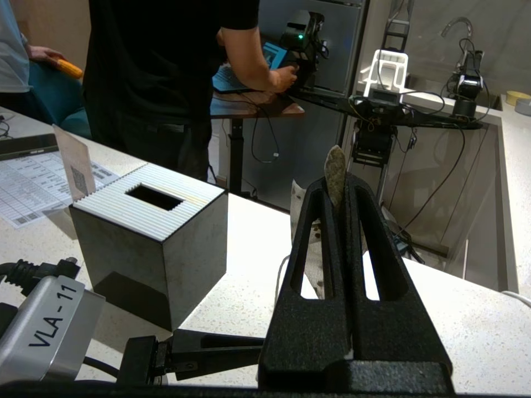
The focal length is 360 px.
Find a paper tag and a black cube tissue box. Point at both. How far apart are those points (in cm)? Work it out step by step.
Paper tag: pixel (72, 148), depth ≈ 56.1 cm
Black cube tissue box: pixel (151, 219), depth ≈ 41.4 cm
Offset in the image plane ≈ 21.8 cm
Depth offset = 56.1 - 41.4 = 14.7 cm
Straight-line distance = √(offset in the image plane² + depth offset²) = √(21.8² + 14.7²) = 26.3 cm
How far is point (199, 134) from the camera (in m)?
1.04
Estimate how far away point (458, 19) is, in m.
1.66
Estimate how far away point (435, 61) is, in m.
1.80
